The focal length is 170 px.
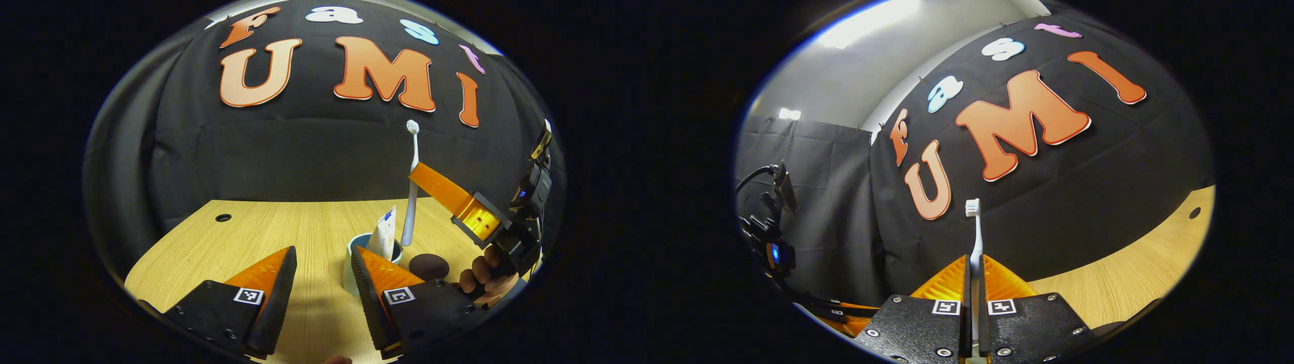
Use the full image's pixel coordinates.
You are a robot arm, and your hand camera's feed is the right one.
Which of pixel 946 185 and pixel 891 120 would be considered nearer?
pixel 946 185

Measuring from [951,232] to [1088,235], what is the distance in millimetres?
458

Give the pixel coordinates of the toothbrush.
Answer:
(979, 240)

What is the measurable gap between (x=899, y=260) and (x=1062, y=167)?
2.961 feet

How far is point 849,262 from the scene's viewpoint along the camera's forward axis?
1.874 ft

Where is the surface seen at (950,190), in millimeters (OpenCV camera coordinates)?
(-84, 13, 582)

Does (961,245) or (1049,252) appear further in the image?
(961,245)

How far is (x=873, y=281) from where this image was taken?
0.608m

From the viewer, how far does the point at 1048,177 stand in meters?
0.378

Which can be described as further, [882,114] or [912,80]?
[882,114]

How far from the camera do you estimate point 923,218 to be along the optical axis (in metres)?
0.685

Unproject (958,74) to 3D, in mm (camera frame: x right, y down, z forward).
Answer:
(-63, -566, 558)

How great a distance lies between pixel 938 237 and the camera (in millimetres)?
619

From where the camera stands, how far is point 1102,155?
28.7 centimetres

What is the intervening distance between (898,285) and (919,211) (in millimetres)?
543

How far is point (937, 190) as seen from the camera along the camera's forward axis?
629mm

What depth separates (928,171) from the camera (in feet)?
2.179

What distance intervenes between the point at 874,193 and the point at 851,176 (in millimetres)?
214
